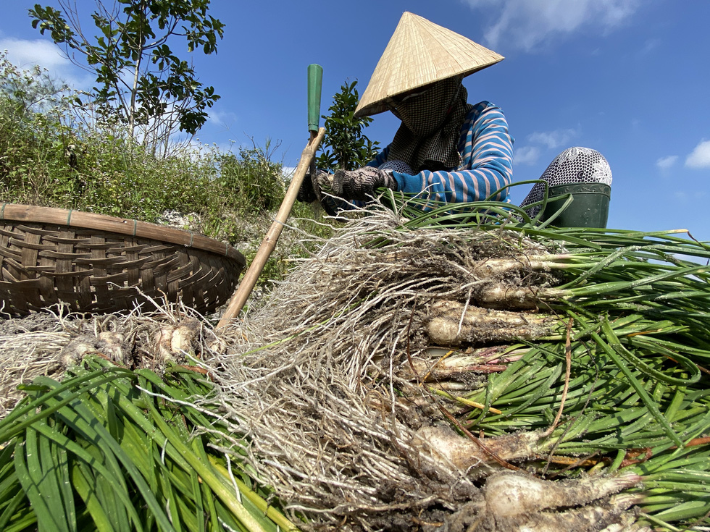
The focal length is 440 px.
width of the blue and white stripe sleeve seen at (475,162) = 18.9 cm.
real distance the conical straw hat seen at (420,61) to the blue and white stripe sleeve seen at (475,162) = 30.5 cm.
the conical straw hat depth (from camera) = 114.6 cm.
